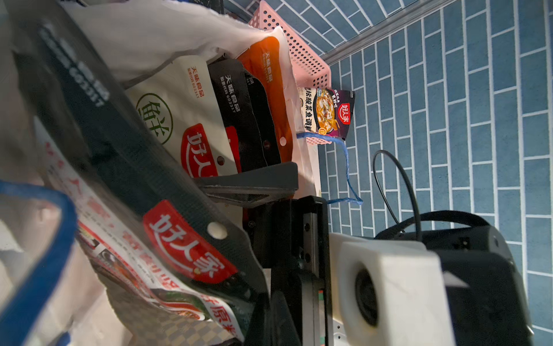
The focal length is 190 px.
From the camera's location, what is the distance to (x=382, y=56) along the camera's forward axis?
0.626 m

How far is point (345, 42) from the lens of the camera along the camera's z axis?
2.251 ft

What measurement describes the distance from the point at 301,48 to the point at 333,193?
1.654 ft

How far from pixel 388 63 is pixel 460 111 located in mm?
241

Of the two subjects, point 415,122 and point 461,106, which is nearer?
point 461,106

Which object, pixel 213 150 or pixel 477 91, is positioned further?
pixel 477 91

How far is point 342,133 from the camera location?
737mm

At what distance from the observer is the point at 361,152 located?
70.8 cm

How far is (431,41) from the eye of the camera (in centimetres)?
54.9

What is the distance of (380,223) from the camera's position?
0.694 m

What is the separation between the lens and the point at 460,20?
50.7 cm

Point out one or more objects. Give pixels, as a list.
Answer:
- red logo (185, 254)

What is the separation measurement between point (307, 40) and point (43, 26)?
748 millimetres

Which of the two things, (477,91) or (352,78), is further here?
(352,78)

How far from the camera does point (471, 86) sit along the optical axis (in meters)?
0.505

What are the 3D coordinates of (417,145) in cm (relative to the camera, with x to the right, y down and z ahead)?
(45.2, -11.3, 59.3)

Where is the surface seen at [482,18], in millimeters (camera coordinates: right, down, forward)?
(524, -385, 482)

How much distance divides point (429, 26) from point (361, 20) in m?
0.185
